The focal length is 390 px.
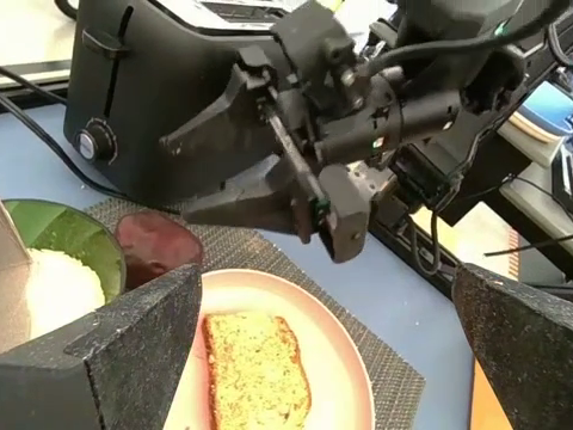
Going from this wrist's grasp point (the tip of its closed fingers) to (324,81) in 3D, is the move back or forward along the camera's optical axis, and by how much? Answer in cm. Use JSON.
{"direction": "forward", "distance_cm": 10.8}

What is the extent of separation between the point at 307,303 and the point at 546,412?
0.953 ft

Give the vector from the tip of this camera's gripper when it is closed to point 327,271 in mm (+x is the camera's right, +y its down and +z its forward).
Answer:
(34, 45, 333)

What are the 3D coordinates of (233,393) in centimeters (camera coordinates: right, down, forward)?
(-3.9, 13.2, 28.5)

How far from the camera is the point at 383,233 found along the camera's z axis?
52.7cm

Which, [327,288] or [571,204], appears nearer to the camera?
[327,288]

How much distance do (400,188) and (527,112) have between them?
1.258ft

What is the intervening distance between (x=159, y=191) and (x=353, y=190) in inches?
8.75

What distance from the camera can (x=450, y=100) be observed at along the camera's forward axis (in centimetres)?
26.6

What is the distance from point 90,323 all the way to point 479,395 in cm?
42.9

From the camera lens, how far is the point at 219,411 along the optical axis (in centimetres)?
27.3

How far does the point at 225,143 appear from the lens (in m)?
0.303

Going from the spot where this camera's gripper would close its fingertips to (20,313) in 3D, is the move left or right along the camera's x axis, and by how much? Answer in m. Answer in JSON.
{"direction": "left", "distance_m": 0.115}

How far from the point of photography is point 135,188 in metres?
0.365

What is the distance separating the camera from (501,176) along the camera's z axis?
736 millimetres

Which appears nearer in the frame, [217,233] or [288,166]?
[288,166]

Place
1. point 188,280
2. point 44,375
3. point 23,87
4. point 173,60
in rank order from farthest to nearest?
1. point 23,87
2. point 173,60
3. point 188,280
4. point 44,375

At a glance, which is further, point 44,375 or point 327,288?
point 327,288

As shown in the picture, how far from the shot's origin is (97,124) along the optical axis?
0.329m

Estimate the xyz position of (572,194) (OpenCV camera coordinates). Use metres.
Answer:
(0.598, -0.044, 0.788)

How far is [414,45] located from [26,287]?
0.227 m

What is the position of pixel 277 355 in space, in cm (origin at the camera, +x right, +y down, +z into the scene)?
(-0.7, 11.7, 32.2)

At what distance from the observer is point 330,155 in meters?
0.254

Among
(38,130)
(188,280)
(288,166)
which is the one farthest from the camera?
(38,130)

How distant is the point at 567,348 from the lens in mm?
65

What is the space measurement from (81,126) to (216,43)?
0.151 m

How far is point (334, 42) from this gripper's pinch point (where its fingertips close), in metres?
0.145
